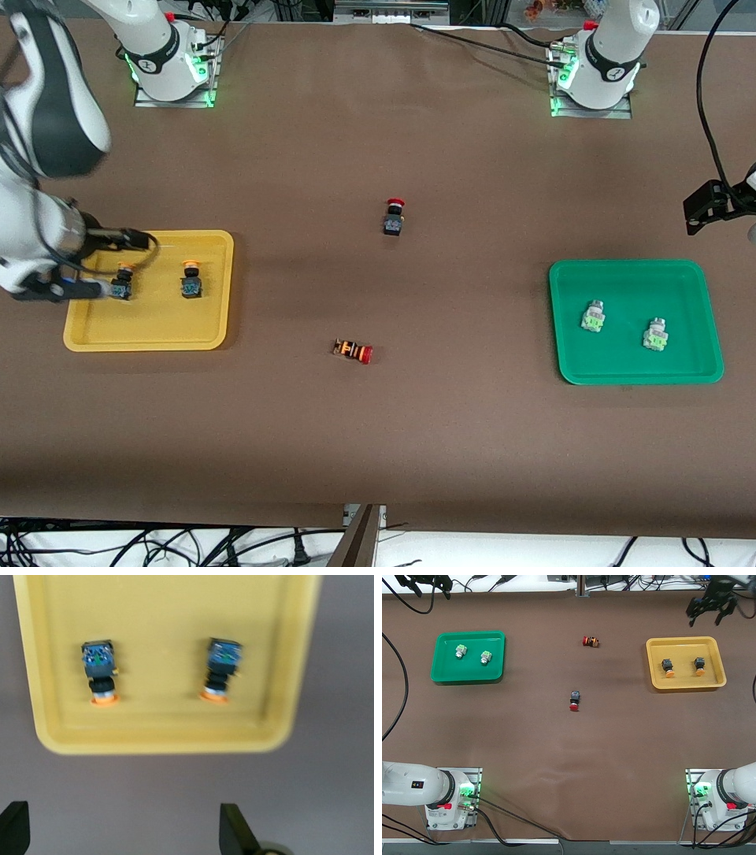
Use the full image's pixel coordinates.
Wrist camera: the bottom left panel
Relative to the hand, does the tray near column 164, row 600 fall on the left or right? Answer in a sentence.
Compared with the jaws, the tray near column 164, row 600 is off to the right.
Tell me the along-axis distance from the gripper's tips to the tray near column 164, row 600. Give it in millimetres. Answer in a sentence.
Looking down the gripper's axis, the fingertips are behind the tray near column 164, row 600 by 241 mm.
